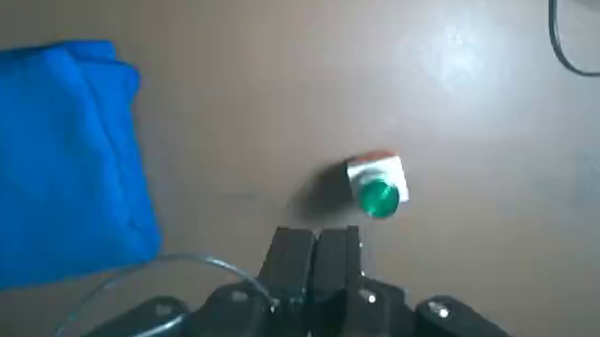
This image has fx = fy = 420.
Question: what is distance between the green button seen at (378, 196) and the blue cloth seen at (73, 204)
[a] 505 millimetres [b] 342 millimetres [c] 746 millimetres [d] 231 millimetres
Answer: d

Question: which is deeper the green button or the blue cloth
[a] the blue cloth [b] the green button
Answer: a

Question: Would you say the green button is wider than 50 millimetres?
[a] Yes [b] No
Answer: b

